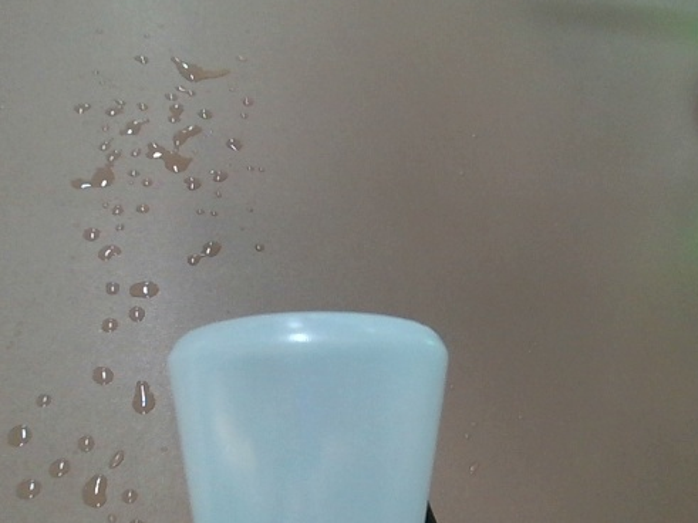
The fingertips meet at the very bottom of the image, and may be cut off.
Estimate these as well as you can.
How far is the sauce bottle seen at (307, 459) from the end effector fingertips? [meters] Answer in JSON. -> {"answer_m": 0.059}
